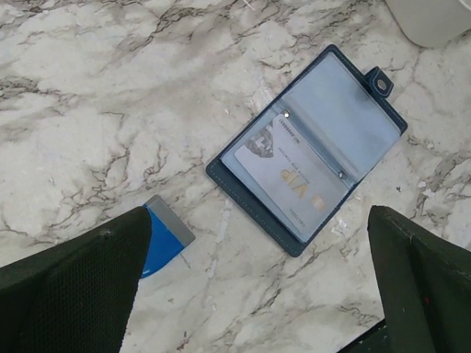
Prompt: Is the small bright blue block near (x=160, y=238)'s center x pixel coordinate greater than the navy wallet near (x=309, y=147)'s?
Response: no

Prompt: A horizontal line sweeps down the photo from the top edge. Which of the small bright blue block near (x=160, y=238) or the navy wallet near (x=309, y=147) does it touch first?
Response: the navy wallet

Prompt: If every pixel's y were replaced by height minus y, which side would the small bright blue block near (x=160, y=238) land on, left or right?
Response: left

